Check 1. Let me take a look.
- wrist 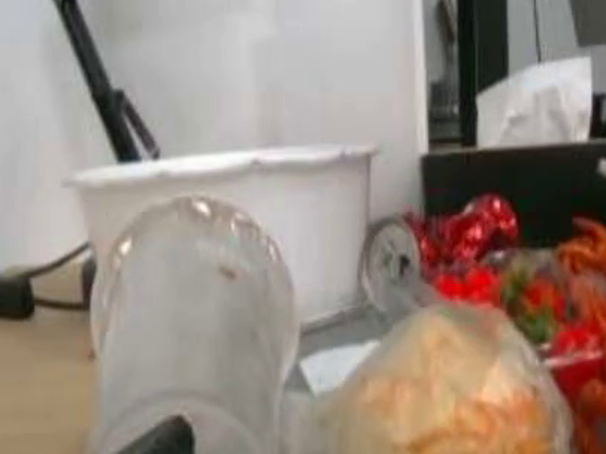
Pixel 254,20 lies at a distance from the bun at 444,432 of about 68 cm.
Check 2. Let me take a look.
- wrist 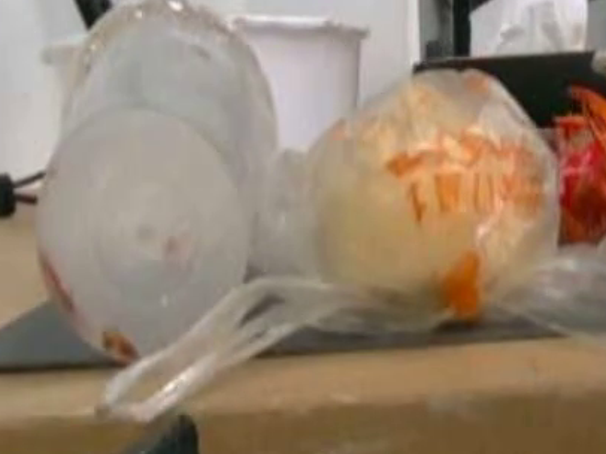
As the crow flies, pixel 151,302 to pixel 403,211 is 7 cm.
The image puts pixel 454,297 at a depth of 21 cm.
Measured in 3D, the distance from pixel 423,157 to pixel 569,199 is 10 cm.
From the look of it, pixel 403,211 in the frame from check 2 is 20 cm from the camera.
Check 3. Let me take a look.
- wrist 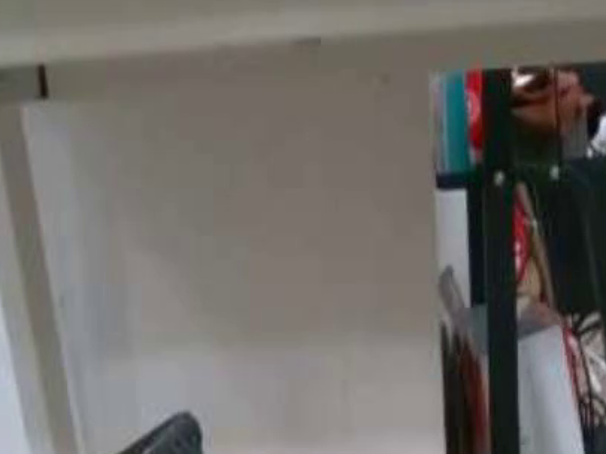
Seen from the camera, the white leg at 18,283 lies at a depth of 82 cm.
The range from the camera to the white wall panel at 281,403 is 90 cm.
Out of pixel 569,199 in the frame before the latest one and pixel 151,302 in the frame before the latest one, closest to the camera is pixel 151,302 in the frame before the latest one.
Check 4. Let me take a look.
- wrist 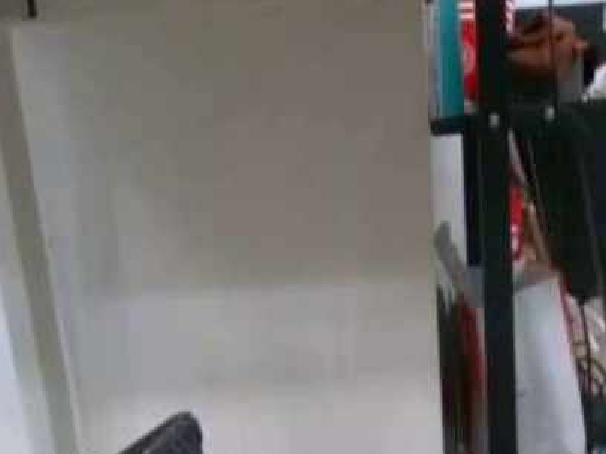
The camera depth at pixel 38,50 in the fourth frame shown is 90 cm.
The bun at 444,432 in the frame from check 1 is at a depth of 21 cm.
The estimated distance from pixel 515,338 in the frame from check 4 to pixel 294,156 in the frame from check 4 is 43 cm.
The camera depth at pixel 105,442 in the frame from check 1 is 22 cm.
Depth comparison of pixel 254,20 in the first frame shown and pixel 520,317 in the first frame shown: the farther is pixel 254,20 in the first frame shown.
